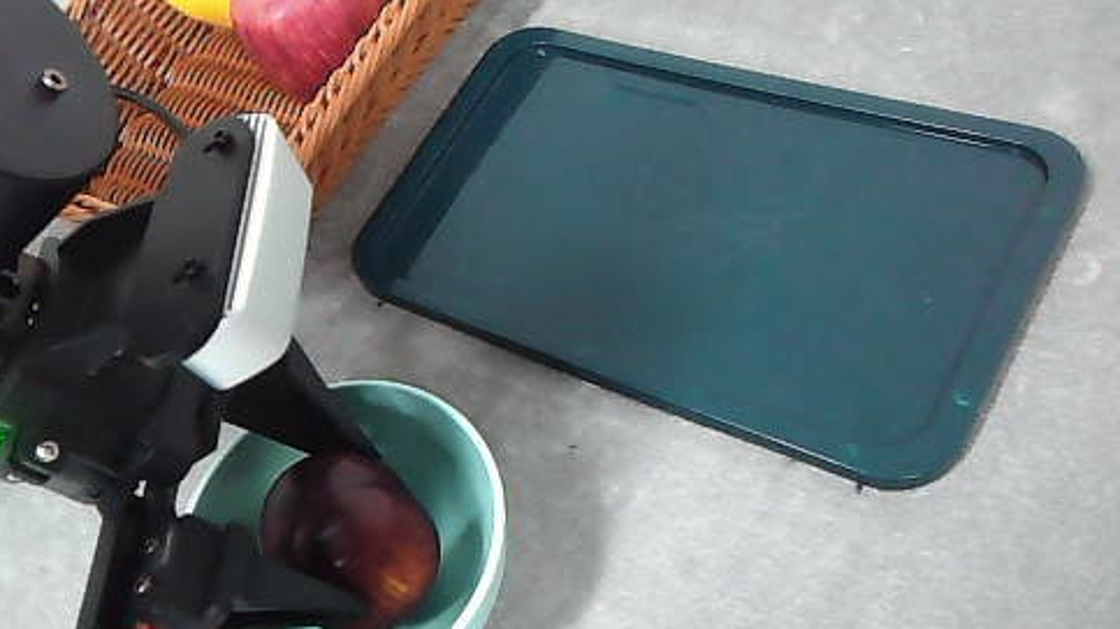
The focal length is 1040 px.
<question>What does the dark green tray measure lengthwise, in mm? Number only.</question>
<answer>266</answer>
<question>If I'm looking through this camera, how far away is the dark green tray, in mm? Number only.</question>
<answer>414</answer>
